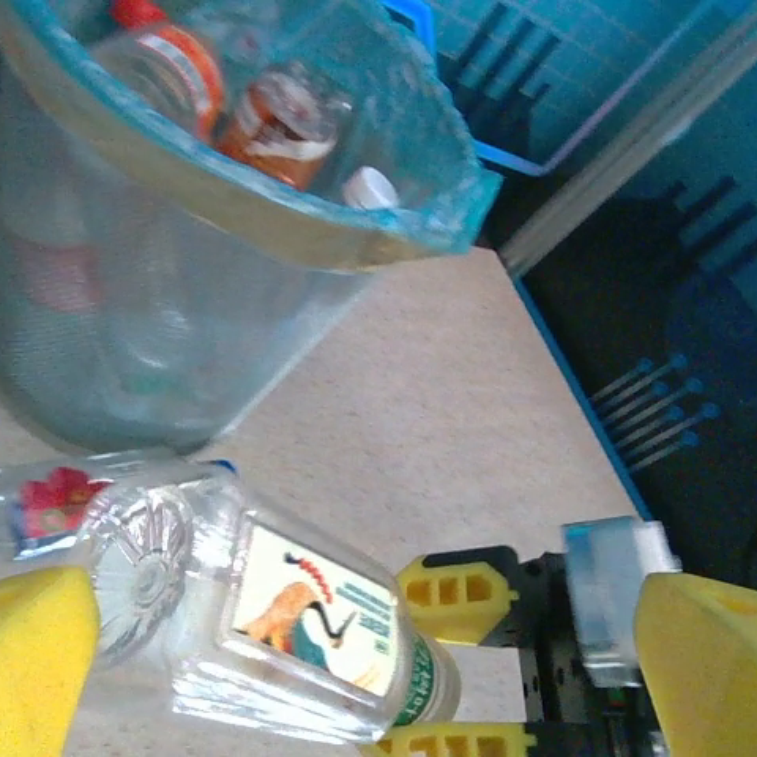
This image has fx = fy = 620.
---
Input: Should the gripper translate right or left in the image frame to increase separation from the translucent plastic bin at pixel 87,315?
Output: right
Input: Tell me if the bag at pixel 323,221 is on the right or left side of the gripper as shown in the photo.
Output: left
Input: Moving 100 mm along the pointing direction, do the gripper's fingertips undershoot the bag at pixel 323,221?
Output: yes
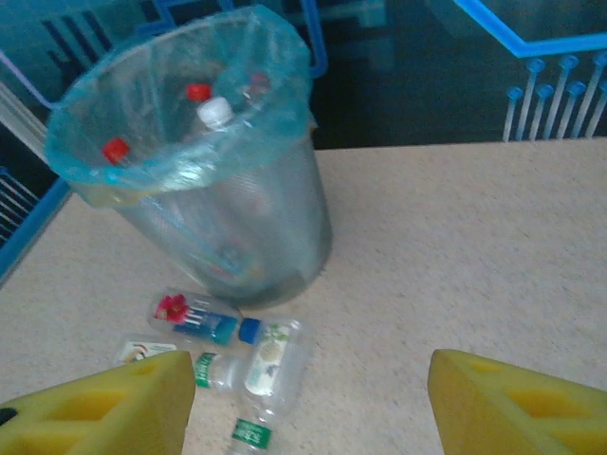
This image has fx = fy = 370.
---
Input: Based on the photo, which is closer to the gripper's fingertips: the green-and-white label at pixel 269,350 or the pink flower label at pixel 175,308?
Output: green-and-white label
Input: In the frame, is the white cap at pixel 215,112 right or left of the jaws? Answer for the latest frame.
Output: left
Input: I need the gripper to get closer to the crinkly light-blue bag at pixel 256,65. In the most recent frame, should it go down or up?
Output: up
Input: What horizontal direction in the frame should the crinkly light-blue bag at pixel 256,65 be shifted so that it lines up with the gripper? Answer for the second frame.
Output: right
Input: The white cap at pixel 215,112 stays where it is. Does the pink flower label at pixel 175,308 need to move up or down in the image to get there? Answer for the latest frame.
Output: up
